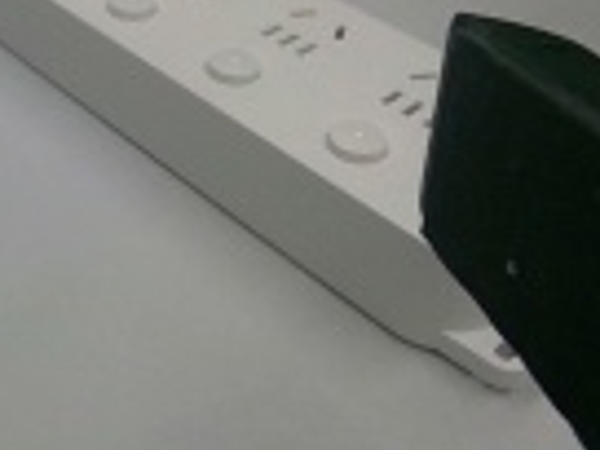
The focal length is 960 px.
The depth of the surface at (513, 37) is 4.3 inches.
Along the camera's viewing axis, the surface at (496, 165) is 4.2 inches out.
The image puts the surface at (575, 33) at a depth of 14.1 inches.
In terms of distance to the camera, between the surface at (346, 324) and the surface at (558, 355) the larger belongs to the surface at (346, 324).
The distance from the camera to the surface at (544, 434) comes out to 9.1 inches.
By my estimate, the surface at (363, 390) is 9.1 inches from the camera.
